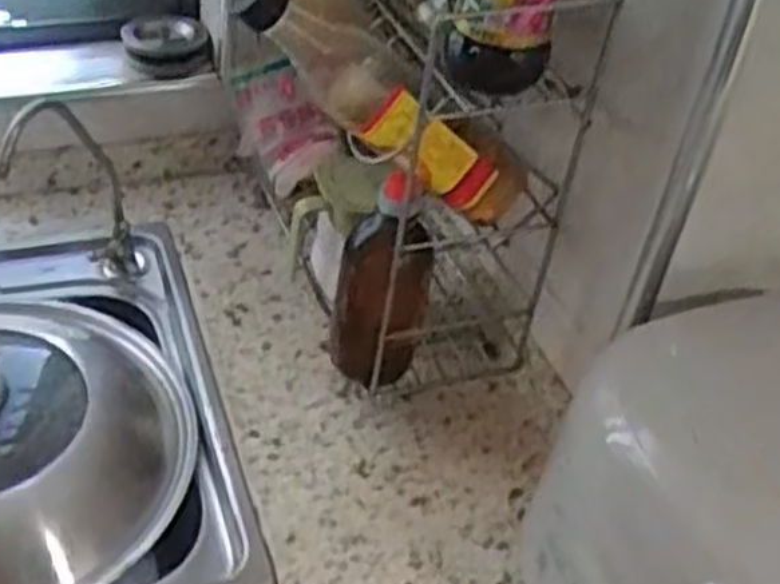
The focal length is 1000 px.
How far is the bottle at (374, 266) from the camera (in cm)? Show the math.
Edges: (401, 174), (363, 386)
Physical size ~ 15.8 cm
Size in the image = sqrt((401 - 363)**2 + (386 - 174)**2) = 215 px
Depth = focal length * physical size / size in the image = 1000 * 15.8 / 215 = 73.5 cm
